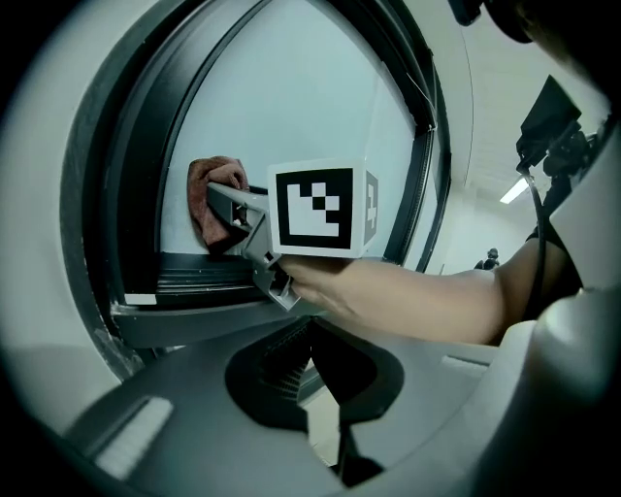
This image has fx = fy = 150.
### How far away does the cloth seen at <200, 182> sit from the point where this was shot (m)? Return JSON.
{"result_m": 0.153}

### How far away does the spot at <221, 312> sit from the point where this was shot (m)? Return JSON.
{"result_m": 0.174}

### How far away does the spot at <253, 216> sit from the point where this was shot (m)? Return JSON.
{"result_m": 0.124}

### How far away does the spot at <375, 119> sit from the point where this was shot (m)? Return JSON.
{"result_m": 0.347}

### How far away does the spot at <334, 308> sit from the point where this was shot (m)? Return JSON.
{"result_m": 0.132}

### How far away does the spot at <330, 234> sit from the point where this was shot (m)? Return JSON.
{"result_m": 0.093}

### what depth is the spot at <196, 238> at
(in m) Return JSON.
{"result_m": 0.186}

### How far away from the viewer does the spot at <192, 259> sit (m)? Return JSON.
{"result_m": 0.173}

